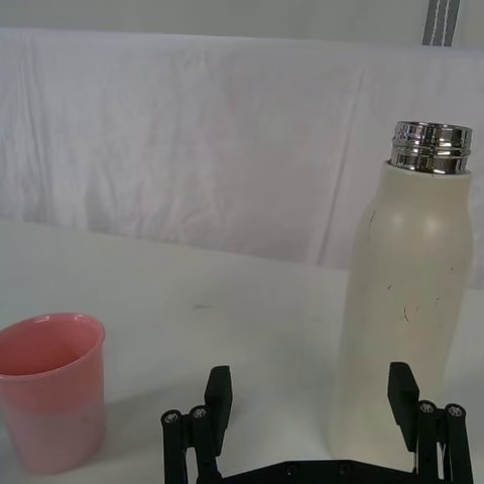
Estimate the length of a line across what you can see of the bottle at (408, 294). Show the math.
True size ≈ 6.5 cm
Edge pixels: (347, 285), (461, 302)
Size in pixels = √((461 - 347)² + (302 - 285)²) = 115 px
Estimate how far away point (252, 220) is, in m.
0.648
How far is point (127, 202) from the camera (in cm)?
68.8
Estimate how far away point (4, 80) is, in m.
0.663
